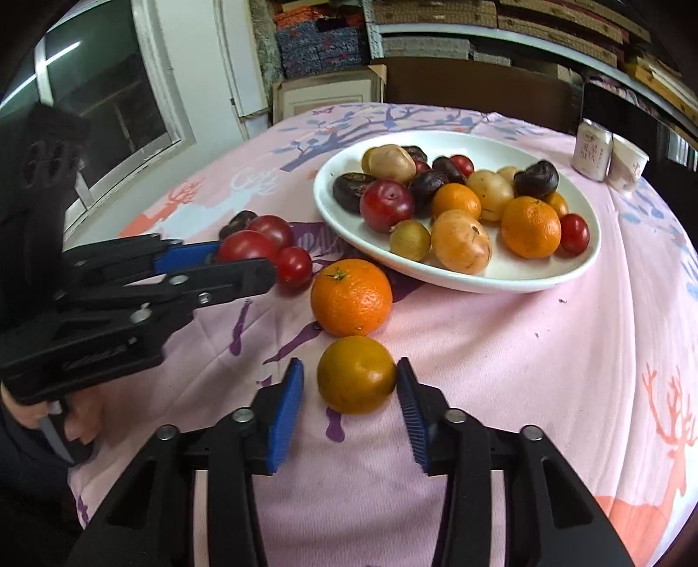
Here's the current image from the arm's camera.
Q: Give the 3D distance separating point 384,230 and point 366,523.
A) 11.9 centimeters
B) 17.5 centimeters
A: B
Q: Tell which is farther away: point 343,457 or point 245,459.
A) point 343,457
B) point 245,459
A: A
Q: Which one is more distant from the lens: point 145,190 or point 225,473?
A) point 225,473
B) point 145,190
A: B
